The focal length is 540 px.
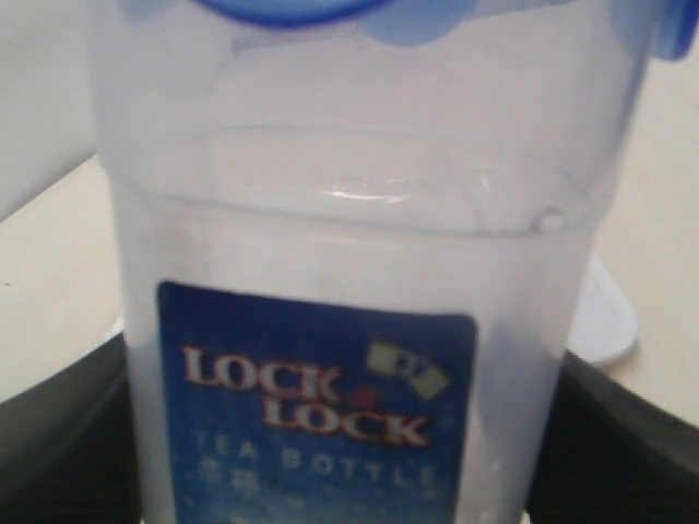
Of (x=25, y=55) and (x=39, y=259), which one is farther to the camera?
(x=25, y=55)

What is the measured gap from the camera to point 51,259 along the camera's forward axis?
0.412 metres

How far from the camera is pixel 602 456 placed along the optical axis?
3.11 inches

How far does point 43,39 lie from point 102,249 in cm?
28.0

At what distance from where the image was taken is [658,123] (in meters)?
0.429

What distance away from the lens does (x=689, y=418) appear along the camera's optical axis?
0.212 metres

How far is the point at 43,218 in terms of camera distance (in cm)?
47.8

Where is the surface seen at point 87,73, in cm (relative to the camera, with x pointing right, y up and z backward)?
(-28.8, 18.2, -60.3)

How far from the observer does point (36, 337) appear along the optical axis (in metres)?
0.329

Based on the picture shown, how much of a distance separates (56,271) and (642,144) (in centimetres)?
44.3

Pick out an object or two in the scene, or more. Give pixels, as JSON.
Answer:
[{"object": "clear container", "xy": [338, 274]}]

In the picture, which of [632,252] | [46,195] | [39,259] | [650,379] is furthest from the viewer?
[46,195]

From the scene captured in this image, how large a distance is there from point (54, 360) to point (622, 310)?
302 mm

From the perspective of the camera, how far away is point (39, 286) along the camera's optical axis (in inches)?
14.96

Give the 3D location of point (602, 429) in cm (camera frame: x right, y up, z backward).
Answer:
(3.7, -2.8, -7.8)

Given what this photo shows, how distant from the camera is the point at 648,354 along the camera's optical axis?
240mm

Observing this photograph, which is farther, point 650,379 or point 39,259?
point 39,259

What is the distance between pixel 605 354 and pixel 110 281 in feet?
1.006
